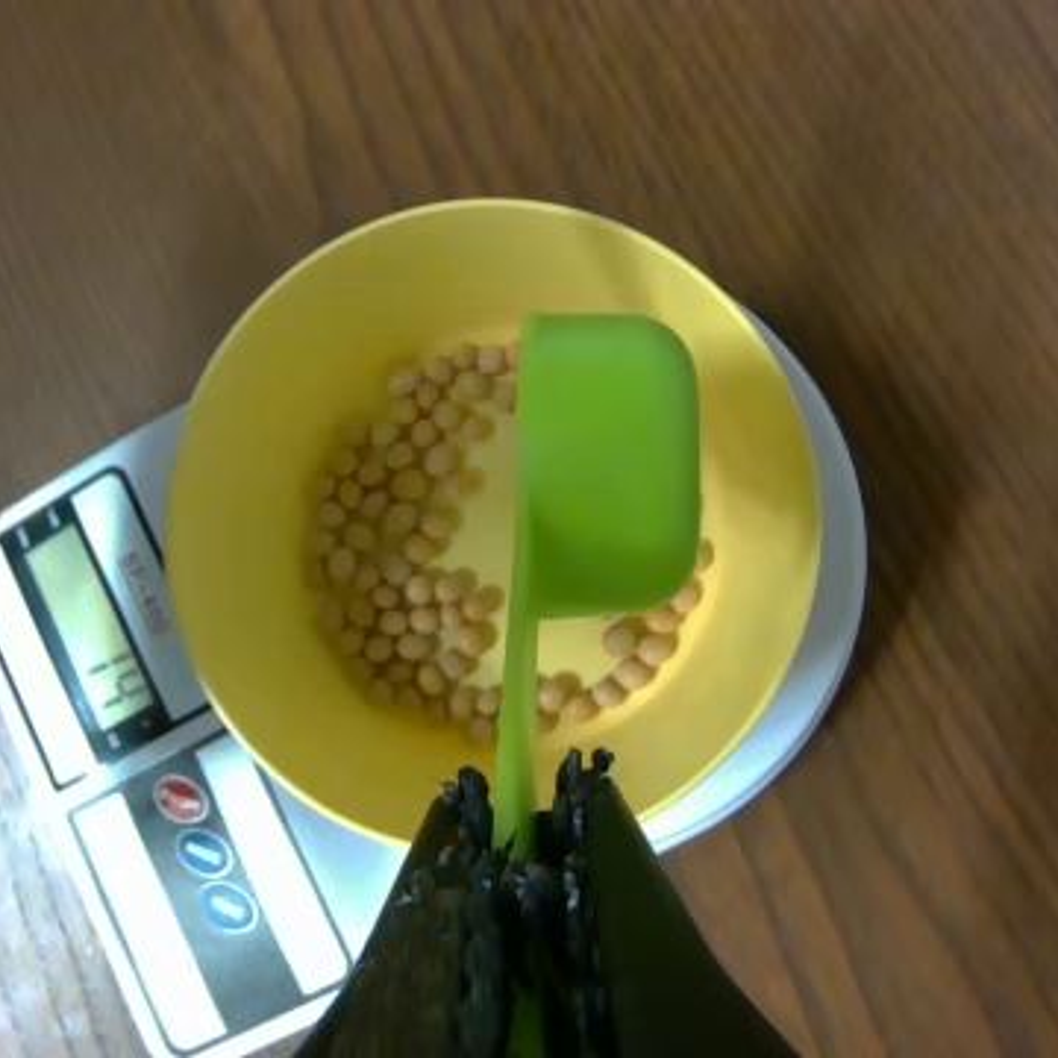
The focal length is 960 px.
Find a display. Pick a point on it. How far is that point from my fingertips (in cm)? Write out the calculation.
Where the fingertips would meet: pixel (494, 874), depth ≈ 9.5 cm
Display: pixel (104, 662), depth ≈ 24.5 cm
Forward = object depth - fingertip depth = 24.5 - 9.5 = 15.0 cm
Right of the fingertips ≈ -10.1 cm
Down from the fingertips ≈ 0.1 cm
Distance = √(forward² + right² + down²) = √(15.0² + (-10.1)² + 0.1²) = 18.1 cm
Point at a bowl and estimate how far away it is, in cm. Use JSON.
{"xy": [430, 280], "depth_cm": 19.2}
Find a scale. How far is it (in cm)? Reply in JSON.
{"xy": [233, 891], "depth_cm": 23.4}
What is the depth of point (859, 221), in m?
0.25
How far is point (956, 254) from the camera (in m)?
0.25
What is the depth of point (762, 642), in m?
0.17
